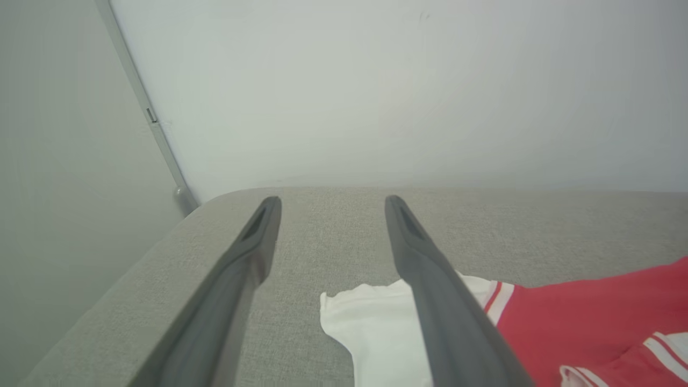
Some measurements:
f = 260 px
Tell me the distance from the camera to the grey strip seen at [156, 129]. Give it in cm. No need to be exact. Format: JSON
Answer:
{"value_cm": 67}
Which of these two is further from the camera: the garment seen at [580, 322], the pale wall seen at [376, 81]? Format: JSON
Answer:
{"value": "pale wall"}
In this picture, how far from the camera is the spot at pixel [353, 306]? Give it in cm. No need to be exact. Format: JSON
Answer:
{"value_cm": 24}
Which is the closer of the two, the spot at pixel [285, 56] or the spot at pixel [577, 238]? Format: JSON
Answer:
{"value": "spot at pixel [577, 238]"}
need distance the grey strip seen at [156, 129] to the pale wall seen at [376, 81]
Give it in cm. No need to be exact. Format: JSON
Answer:
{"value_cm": 57}
